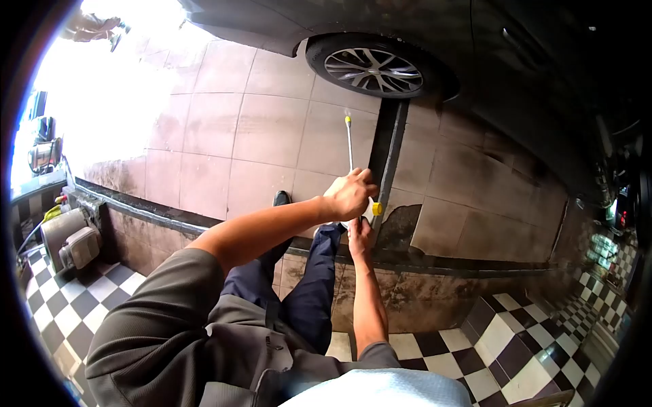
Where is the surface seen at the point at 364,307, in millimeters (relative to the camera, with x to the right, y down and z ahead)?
(78, 242, 449)

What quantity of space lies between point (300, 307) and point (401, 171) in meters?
0.883

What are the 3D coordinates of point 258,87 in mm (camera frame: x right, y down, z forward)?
(-408, -657, 985)

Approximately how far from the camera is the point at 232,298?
1.502 ft

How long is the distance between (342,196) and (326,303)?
1.428ft

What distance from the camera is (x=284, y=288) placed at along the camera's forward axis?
1295mm

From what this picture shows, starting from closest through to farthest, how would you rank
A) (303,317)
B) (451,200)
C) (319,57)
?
(303,317)
(319,57)
(451,200)

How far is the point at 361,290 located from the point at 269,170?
33.63 inches

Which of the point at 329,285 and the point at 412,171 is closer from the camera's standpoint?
the point at 329,285

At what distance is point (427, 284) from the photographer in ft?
4.332

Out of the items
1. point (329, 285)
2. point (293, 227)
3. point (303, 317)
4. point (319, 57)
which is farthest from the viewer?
point (319, 57)

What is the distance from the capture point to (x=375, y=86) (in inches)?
39.50

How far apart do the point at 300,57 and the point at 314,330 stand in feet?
4.226

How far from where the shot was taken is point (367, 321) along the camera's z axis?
42.5cm

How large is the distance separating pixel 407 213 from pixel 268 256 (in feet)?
2.855

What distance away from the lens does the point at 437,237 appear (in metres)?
1.235

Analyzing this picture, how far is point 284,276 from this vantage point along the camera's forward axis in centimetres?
126.4

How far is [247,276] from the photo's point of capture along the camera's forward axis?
1.745 ft

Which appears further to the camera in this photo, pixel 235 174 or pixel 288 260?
pixel 288 260

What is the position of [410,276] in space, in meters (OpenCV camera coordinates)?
(0.541, 0.486, 1.299)

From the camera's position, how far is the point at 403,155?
1.108 m

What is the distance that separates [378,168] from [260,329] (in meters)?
1.010

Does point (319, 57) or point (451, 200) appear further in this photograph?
point (451, 200)
